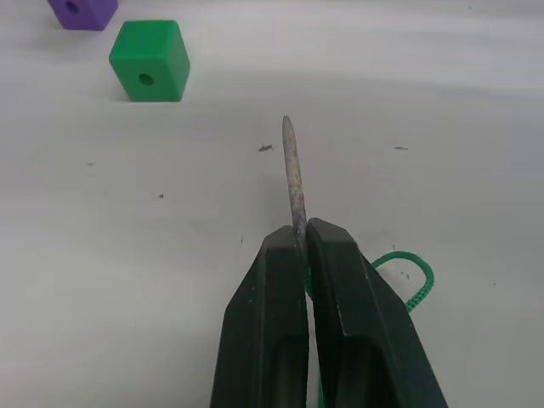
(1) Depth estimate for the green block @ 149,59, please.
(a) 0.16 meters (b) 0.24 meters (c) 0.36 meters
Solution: (a)
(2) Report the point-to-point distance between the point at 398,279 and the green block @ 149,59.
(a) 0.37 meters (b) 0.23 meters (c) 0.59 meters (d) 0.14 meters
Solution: (d)
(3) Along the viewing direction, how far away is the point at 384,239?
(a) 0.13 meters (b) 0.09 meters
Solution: (a)
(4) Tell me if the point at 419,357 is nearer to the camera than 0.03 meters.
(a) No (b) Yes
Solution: (a)
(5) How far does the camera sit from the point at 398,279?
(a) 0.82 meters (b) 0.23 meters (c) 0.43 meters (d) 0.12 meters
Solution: (d)
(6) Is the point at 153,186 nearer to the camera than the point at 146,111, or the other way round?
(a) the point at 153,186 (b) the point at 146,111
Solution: (a)
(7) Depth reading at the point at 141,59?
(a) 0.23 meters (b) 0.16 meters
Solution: (b)
